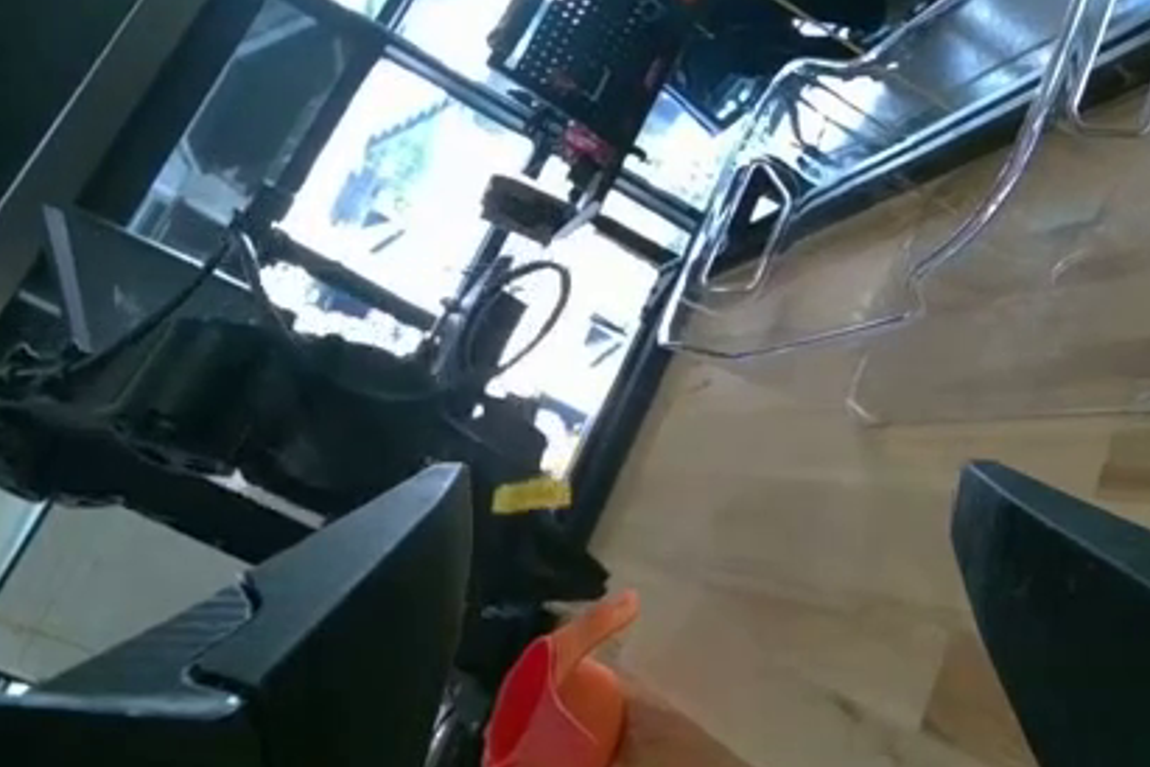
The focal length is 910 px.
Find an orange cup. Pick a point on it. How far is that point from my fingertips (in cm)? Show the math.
Where the fingertips would meet: pixel (723, 499), depth: about 10.9 cm
Orange cup: pixel (558, 704), depth: about 51.3 cm
Ahead = object depth - fingertip depth = 51.3 - 10.9 = 40.4 cm
Right of the fingertips: about -5.4 cm
Down from the fingertips: about 18.5 cm
Straight-line distance = sqrt(ahead^2 + right^2 + down^2) = sqrt(40.4^2 + (-5.4)^2 + 18.5^2) = 44.8 cm
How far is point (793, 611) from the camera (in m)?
0.43
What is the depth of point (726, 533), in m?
0.53
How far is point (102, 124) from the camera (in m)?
3.46
